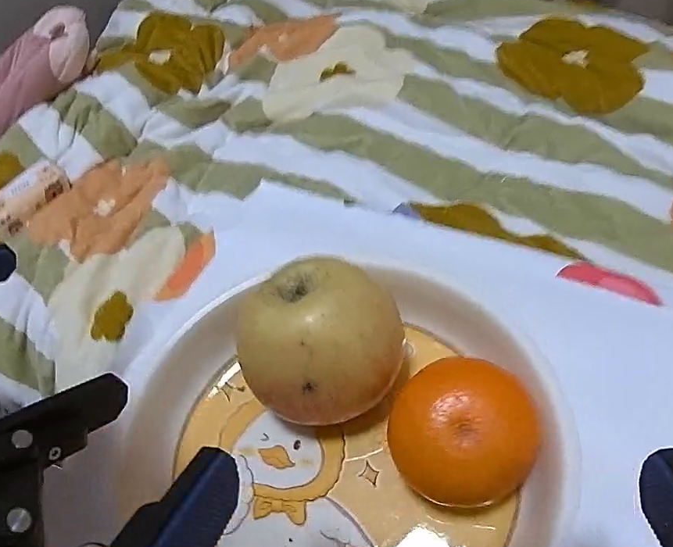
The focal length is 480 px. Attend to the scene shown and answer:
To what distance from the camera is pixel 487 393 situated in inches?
6.29

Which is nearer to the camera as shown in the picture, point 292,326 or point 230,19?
point 292,326

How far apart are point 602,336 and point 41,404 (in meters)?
0.246

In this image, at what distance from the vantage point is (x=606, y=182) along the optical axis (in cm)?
51.4

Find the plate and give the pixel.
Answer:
(555, 401)

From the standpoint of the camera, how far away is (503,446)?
15.1 centimetres

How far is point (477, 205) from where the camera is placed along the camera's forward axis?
21.91 inches

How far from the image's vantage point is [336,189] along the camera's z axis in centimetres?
60.5

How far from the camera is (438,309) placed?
0.717 ft

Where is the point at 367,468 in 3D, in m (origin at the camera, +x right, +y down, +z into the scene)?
(0.012, 0.084, 0.196)

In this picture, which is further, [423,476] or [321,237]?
[321,237]

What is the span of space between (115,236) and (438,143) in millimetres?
469

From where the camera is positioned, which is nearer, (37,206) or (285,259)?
(285,259)

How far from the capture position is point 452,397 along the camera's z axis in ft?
0.528

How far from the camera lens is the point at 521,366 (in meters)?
0.186

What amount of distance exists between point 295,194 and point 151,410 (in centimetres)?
18.8

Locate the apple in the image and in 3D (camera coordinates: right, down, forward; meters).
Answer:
(320, 342), at (-0.006, 0.025, 0.175)

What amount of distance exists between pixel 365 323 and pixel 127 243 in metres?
0.545

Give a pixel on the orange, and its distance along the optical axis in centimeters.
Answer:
(465, 430), 15.4 centimeters

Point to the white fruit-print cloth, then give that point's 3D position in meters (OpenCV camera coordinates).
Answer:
(668, 409), at (0.158, 0.064, 0.184)

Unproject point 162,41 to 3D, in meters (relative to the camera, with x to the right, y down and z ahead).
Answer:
(-0.391, -0.491, 0.895)
